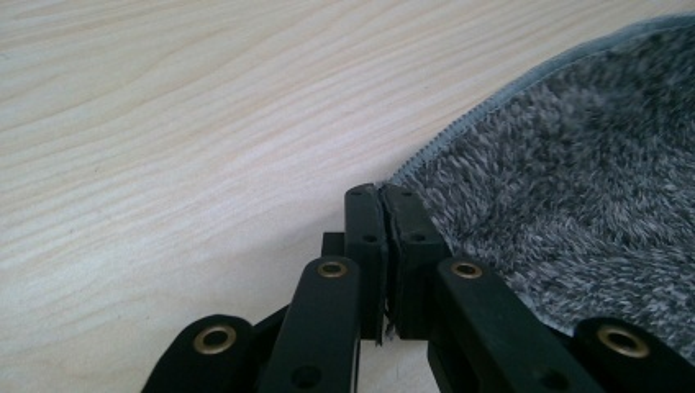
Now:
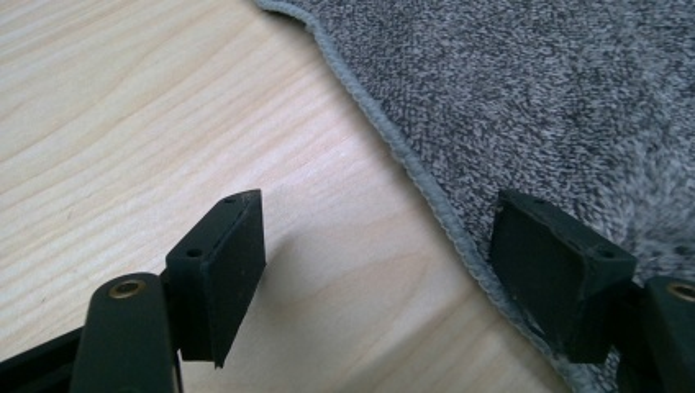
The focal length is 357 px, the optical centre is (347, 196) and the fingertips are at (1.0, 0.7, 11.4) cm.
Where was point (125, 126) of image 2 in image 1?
[147, 107]
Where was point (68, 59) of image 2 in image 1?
[100, 47]
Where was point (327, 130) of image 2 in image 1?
[309, 133]
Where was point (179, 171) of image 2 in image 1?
[191, 147]
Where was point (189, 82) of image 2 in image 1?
[203, 81]
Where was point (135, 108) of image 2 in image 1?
[156, 95]
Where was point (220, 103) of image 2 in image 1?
[228, 102]
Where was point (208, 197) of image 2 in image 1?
[214, 170]
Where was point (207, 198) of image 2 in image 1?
[213, 171]
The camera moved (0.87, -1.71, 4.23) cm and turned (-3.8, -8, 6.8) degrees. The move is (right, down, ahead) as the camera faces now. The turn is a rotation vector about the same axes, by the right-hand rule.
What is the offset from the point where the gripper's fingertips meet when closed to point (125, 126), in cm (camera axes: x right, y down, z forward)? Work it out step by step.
Match in image 1: (147, 107)
Lens distortion: small
Corrected for the turn = (147, 107) rotated by (3.8, 8, -6.8) degrees = (196, 109)
Disparity in x = 196 - 125 = 71 px
Pixels from centre = 196 - 347 = -151 px
Depth = (focal length · move right - pixels from centre · move ahead) / disparity = (357 · 0.87 - (-151) · 4.23) / 71 = (310.59 - (-638.73)) / 71 = 949.32 / 71 = 13.4 cm
Right of the camera = (x - centre x) · depth / focal length = (125 - 347) · 13.4 / 357 = -8.3 cm
Down from the camera = (y - centre y) · depth / focal length = (126 - 196) · 13.4 / 357 = -2.6 cm
Offset = (right, down, depth) - fingertips = (-8.3, -2.6, 13.4) - (1.0, 0.7, 11.4) = (-9.3, -3.3, 2.0) cm
If I closed now, would that point be between the fingertips? no
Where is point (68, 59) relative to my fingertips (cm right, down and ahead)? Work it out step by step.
Match in image 1: (100, 47)
Lens distortion: small
Corrected for the turn = (100, 47) rotated by (3.8, 8, -6.8) degrees = (147, 59)
Disparity in x = 147 - 68 = 79 px
Pixels from centre = 147 - 347 = -200 px
Depth = (focal length · move right - pixels from centre · move ahead) / disparity = (357 · 0.87 - (-200) · 4.23) / 79 = (310.59 - (-846)) / 79 = 1156.59 / 79 = 14.6 cm
Right of the camera ≈ -11.6 cm
Down from the camera ≈ -5.7 cm
Offset = (right, down, depth) - fingertips = (-11.6, -5.7, 14.6) - (1.0, 0.7, 11.4) = (-12.6, -6.4, 3.2) cm
If I closed now, would that point be between the fingertips? no
